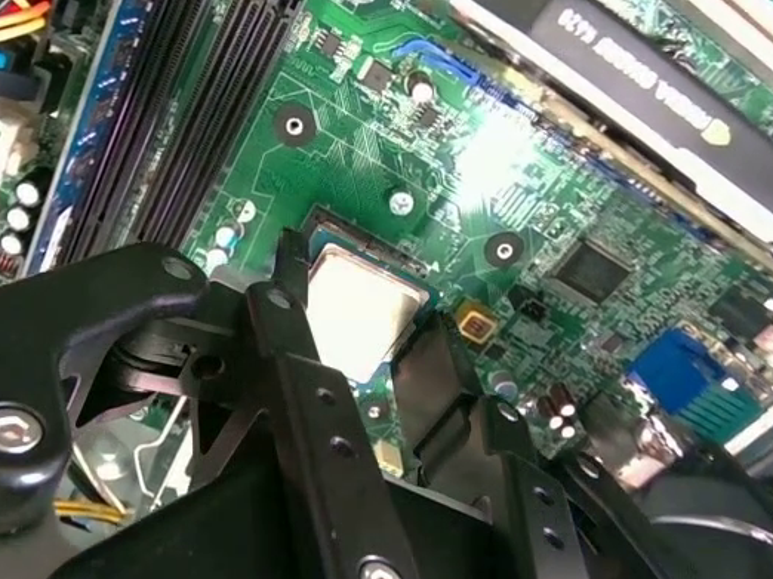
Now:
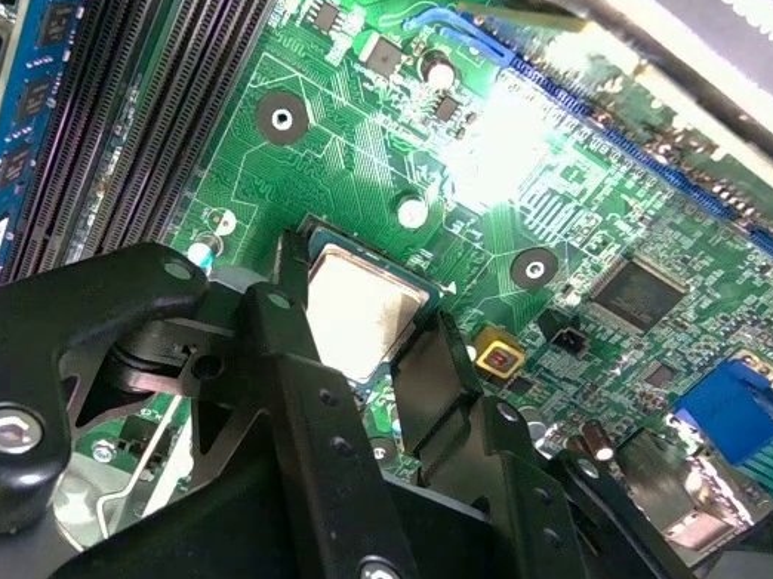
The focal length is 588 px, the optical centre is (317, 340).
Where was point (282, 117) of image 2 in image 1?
[294, 124]
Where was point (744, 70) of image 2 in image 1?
[615, 98]
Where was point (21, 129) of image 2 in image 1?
[88, 134]
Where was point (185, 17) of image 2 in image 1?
[218, 45]
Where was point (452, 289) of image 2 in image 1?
[435, 268]
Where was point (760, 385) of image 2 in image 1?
[698, 351]
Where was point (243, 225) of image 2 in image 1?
[261, 213]
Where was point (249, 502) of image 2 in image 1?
on the gripper
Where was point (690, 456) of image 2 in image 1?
[643, 415]
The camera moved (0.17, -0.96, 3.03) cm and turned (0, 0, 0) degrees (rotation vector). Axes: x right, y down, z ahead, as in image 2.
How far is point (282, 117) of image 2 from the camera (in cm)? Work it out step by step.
Same point in image 1: (294, 124)
Lens distortion: small
Without the rotation = (294, 124) rotated by (0, 0, 0) degrees = (294, 124)
Shift in x = 294 - 282 = 12 px
Pixels from centre = 294 - 317 = -23 px
Depth = (focal length * move right - pixels from centre * move ahead) / shift = (588 * 0.17 - (-23) * 3.03) / 12 = (99.96 - (-69.69)) / 12 = 169.65 / 12 = 14.1 cm
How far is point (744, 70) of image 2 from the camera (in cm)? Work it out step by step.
Same point in image 1: (615, 98)
Lens distortion: small
Without the rotation = (615, 98) rotated by (0, 0, 0) degrees = (615, 98)
Shift in x = 615 - 744 = -129 px
Pixels from centre = 615 - 317 = 298 px
Depth = (focal length * move right - pixels from centre * move ahead) / shift = (588 * 0.17 - 298 * 3.03) / (-129) = (99.96 - 902.94) / (-129) = -802.98 / (-129) = 6.2 cm
